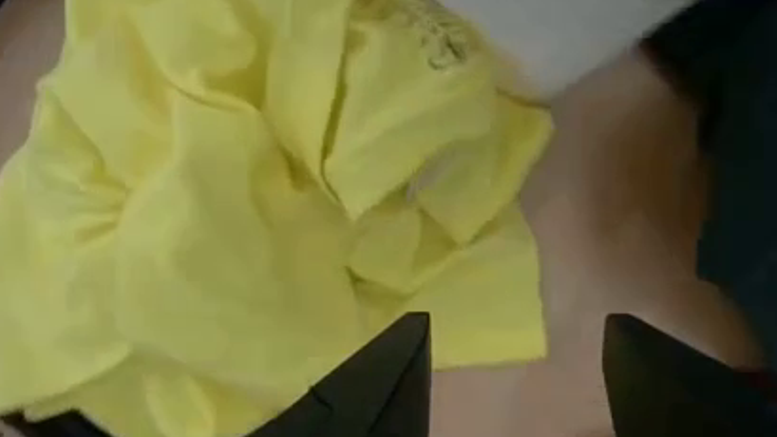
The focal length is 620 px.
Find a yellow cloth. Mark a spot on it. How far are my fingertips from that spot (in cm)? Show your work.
Where the fingertips would meet: pixel (521, 341), depth ≈ 11.0 cm
Yellow cloth: pixel (259, 183), depth ≈ 25.4 cm
Ahead = object depth - fingertip depth = 25.4 - 11.0 = 14.4 cm
Right of the fingertips ≈ -9.5 cm
Down from the fingertips ≈ -4.0 cm
Total distance = √(ahead² + right² + down²) = √(14.4² + (-9.5)² + (-4.0)²) = 17.7 cm
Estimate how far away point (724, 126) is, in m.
0.248
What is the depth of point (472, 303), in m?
0.335
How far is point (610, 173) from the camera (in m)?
0.344
